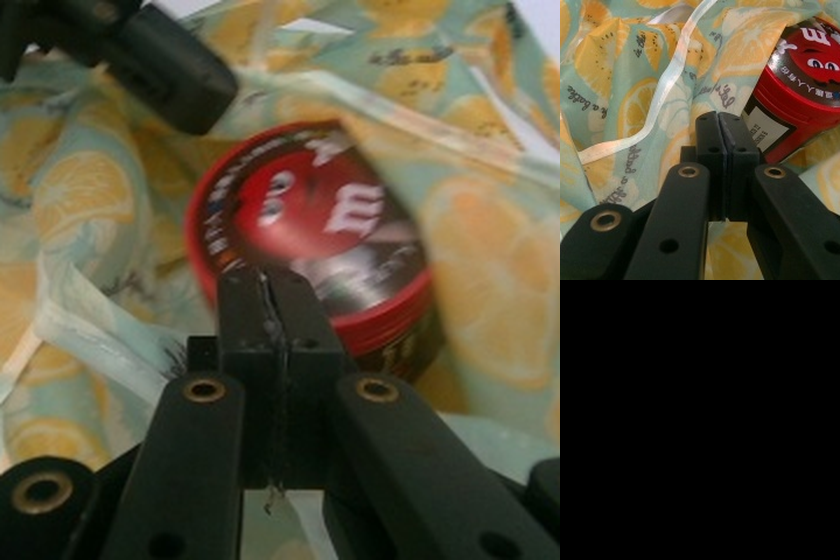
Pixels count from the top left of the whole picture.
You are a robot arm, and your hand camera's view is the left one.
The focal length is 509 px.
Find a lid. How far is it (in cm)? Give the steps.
Location: (306, 222)
Edge pixels: (200, 184), (429, 276)
Span in pixels = √((429 − 200)² + (276 − 184)²) = 247 px
Actual span ≈ 6.2 cm
Depth = focal length × actual span ÷ span in pixels = 509 × 6.2 ÷ 247 = 12.8 cm
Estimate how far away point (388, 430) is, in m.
0.06
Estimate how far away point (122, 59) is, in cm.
16.0
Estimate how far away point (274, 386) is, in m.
0.08
